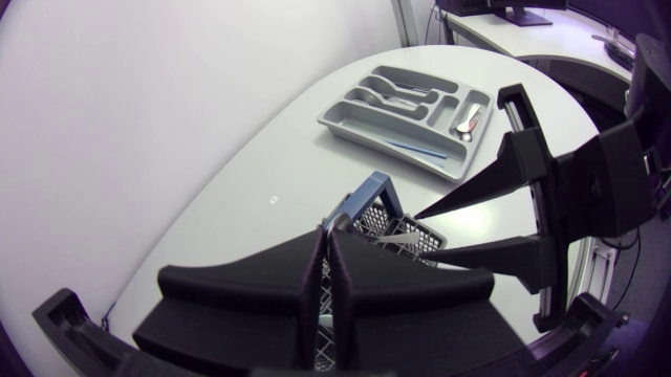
[INFO] the surface at 289,97/the grey drawer organizer @ 414,110 closer to camera: the grey drawer organizer @ 414,110
[INFO] depth of the surface at 364,134: 481 mm
[INFO] deeper of the surface at 380,32 and the surface at 220,147: the surface at 380,32
[INFO] camera-to-surface at 447,136 distance: 420 mm
[INFO] point-to-point distance the grey drawer organizer @ 414,110–the surface at 289,97: 453 mm
[INFO] the surface at 185,159 ↔ the surface at 447,136 distance: 672 mm
